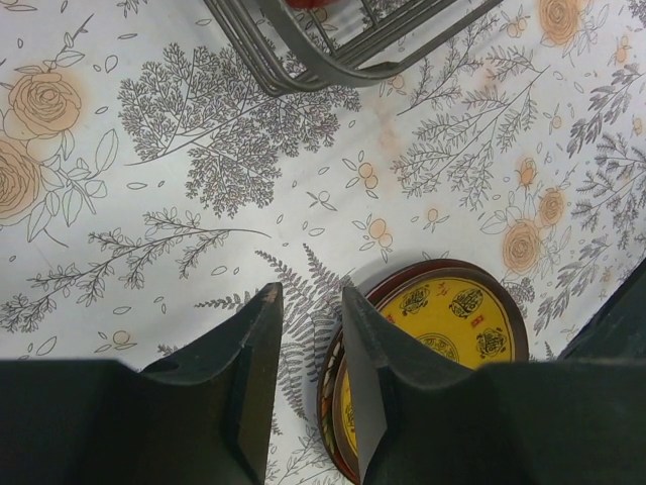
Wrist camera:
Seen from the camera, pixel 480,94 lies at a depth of 10.5in.
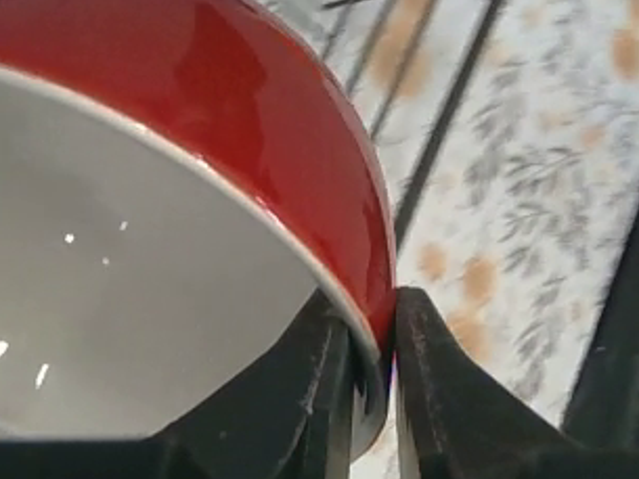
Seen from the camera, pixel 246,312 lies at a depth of 7.2in.
